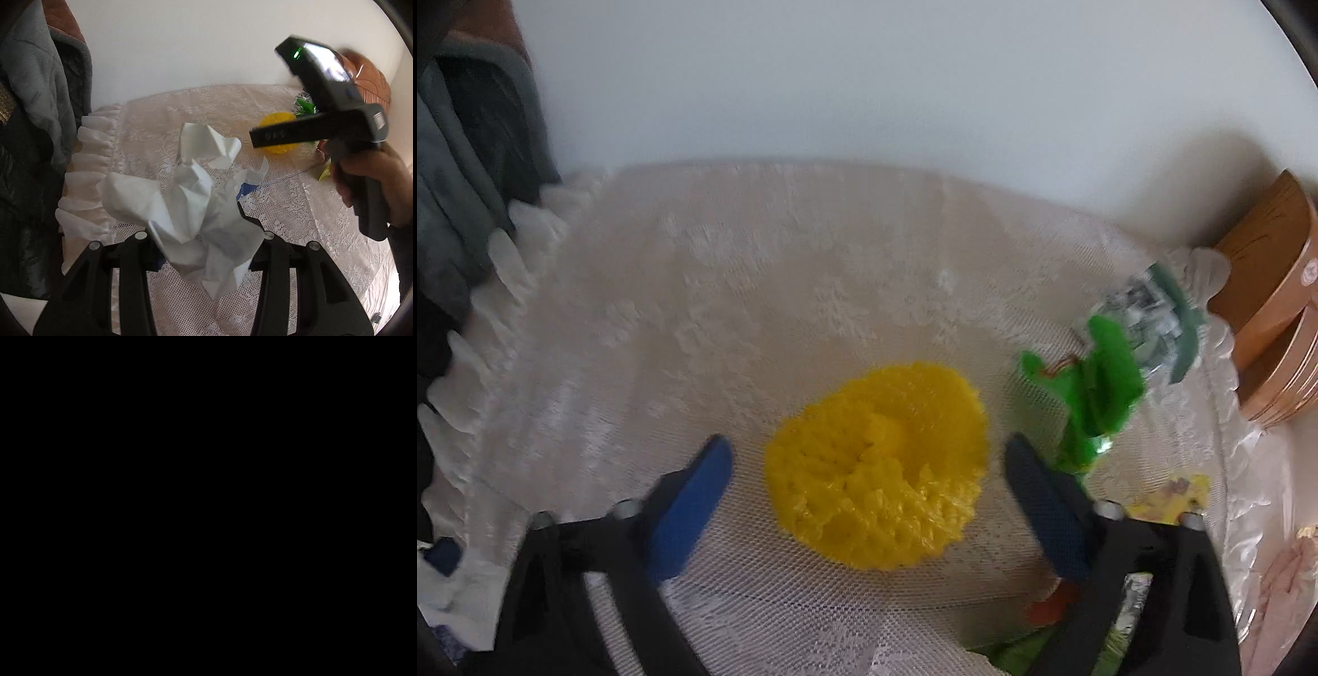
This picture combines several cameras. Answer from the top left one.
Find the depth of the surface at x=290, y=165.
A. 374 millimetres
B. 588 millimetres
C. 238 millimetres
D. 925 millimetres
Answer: C
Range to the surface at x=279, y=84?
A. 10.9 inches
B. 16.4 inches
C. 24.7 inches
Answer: B
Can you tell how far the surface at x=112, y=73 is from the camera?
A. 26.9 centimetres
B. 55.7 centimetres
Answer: A
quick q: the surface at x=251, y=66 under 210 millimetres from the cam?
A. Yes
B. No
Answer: B
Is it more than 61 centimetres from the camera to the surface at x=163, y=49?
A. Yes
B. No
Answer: B
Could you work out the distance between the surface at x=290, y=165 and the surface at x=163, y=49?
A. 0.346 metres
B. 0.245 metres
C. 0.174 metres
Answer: A
